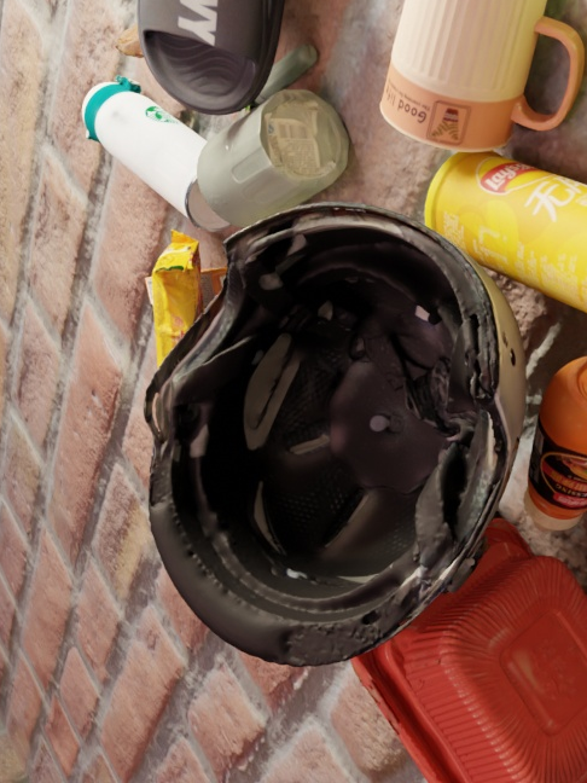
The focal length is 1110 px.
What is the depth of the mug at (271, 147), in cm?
86.6
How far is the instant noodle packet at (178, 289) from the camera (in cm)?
101.3
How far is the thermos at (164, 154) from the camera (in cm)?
102.7
